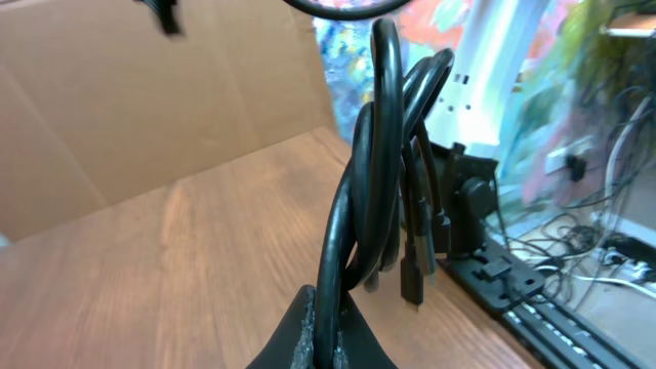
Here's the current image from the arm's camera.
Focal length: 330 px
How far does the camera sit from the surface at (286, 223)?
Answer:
580 millimetres
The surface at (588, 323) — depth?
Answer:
326 millimetres
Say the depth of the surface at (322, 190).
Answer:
641 millimetres
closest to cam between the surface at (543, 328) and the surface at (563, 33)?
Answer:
The surface at (543, 328)
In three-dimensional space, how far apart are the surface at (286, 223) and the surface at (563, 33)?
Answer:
1125 millimetres
